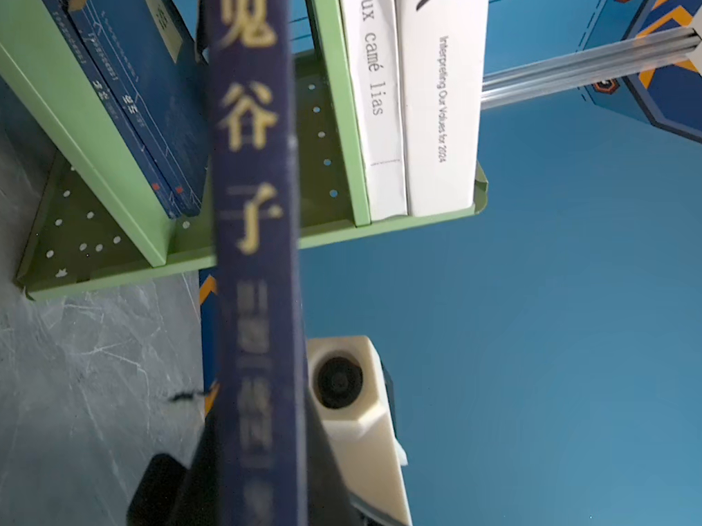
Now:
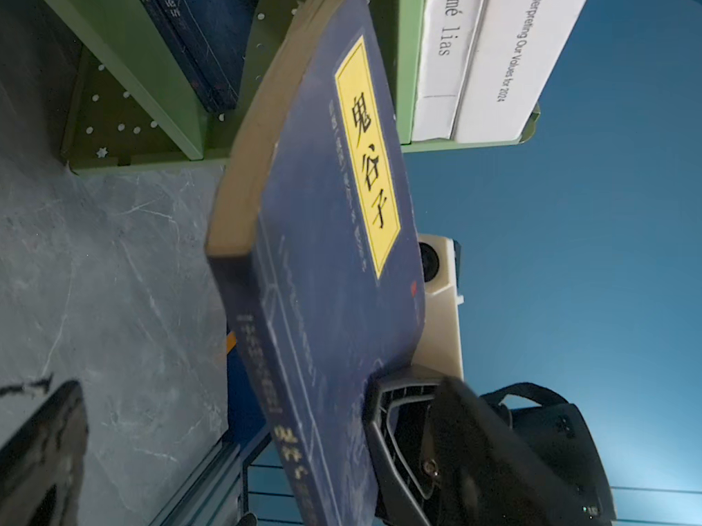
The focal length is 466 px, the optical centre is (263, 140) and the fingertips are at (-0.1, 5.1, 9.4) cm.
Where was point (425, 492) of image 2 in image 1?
out of view
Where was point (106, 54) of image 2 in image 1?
[70, 148]
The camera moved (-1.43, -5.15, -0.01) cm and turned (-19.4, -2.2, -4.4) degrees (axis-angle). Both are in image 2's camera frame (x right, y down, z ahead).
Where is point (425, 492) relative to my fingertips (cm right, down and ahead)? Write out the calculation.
Same point in image 1: out of view, so can't triangulate
Estimated depth ~ 21.0 cm
Right of the camera ~ 7.4 cm
Down from the camera ~ 14.9 cm
Offset = (right, down, depth) - fingertips = (7.4, 14.9, 21.0) - (-0.1, 5.1, 9.4) = (7.5, 9.8, 11.6) cm
If I closed now, would that point be between the fingertips? no
